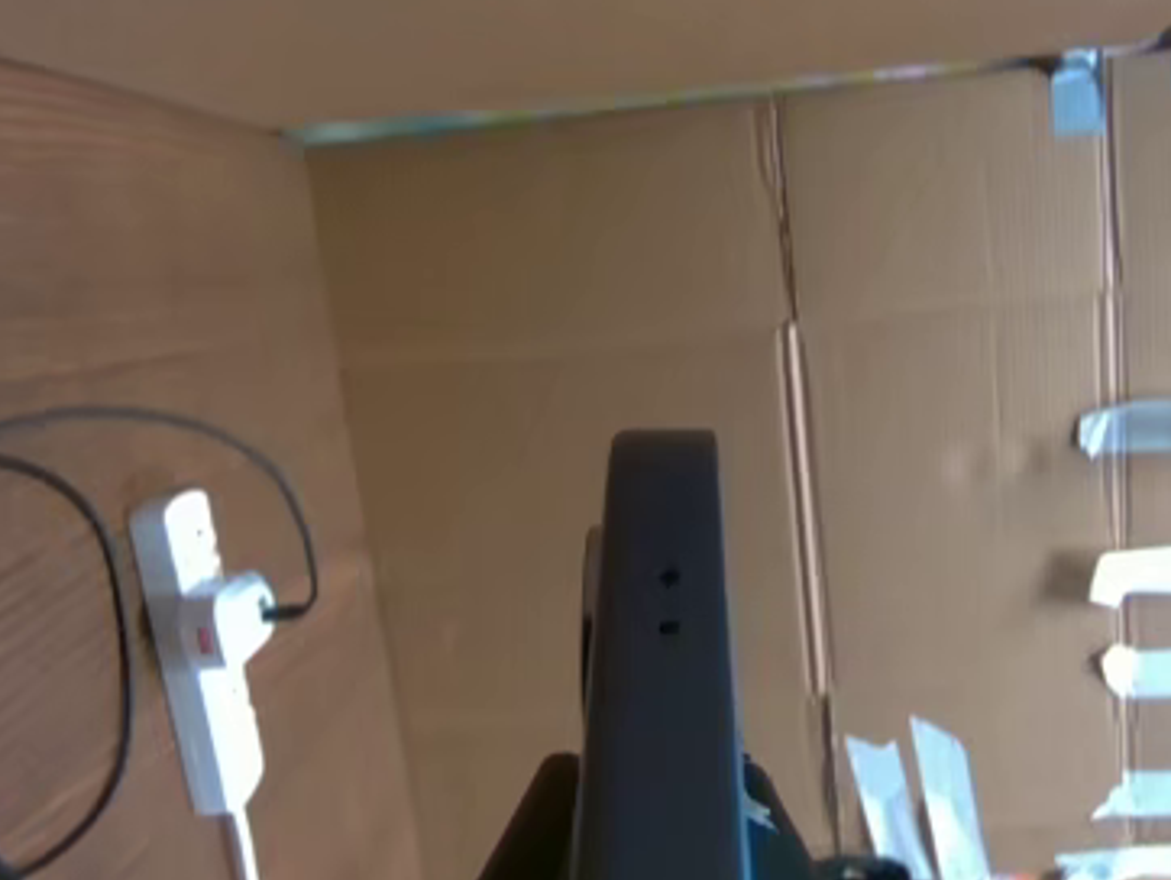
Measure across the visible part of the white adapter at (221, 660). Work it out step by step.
Actual size ~ 20.6 cm
Endpoints: (185, 494), (251, 794)
Apparent size = sqrt((251 - 185)**2 + (794 - 494)**2) = 307 px
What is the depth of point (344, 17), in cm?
58.0
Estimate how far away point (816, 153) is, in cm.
96.3
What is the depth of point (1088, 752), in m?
1.07
